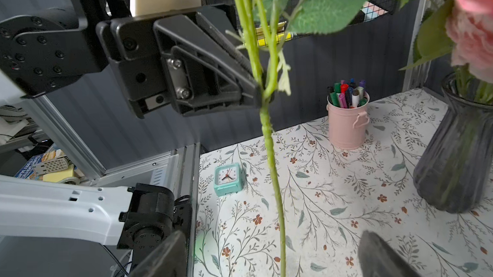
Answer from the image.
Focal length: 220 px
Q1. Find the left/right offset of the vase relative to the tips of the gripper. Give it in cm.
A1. It comes to 27.7 centimeters right.

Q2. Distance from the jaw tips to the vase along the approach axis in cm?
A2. 21.4 centimeters more.

